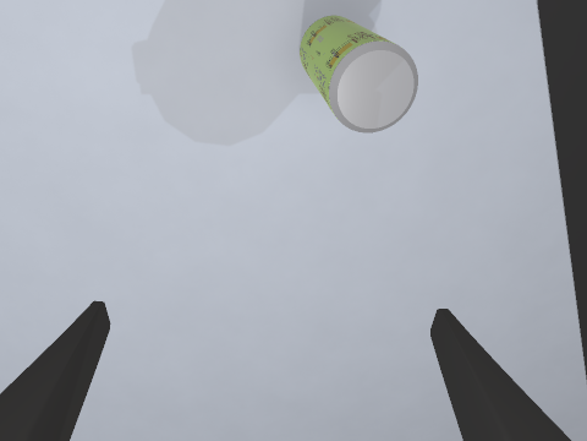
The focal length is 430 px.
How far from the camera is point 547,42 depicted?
1.038m

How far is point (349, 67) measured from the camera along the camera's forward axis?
0.800 feet

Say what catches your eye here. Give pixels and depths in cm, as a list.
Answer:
- can (358, 74): 24.6 cm

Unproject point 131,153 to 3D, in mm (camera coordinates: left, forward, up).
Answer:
(149, 390, 61)

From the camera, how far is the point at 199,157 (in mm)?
401

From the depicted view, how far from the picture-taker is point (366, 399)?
2.032 feet

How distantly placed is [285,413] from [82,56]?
51.4 centimetres

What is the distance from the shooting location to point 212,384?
1.853ft

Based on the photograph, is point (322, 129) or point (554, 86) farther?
point (554, 86)

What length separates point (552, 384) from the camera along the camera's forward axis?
2.131ft

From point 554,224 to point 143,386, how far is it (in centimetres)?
53.0

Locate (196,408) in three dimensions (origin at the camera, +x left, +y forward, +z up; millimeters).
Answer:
(134, 587, -257)

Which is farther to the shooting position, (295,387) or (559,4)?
(559,4)

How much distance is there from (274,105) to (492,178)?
0.237 meters

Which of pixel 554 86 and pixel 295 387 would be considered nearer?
pixel 295 387

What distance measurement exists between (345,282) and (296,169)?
15.6cm

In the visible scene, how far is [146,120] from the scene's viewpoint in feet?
1.235

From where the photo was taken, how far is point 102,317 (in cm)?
10.4
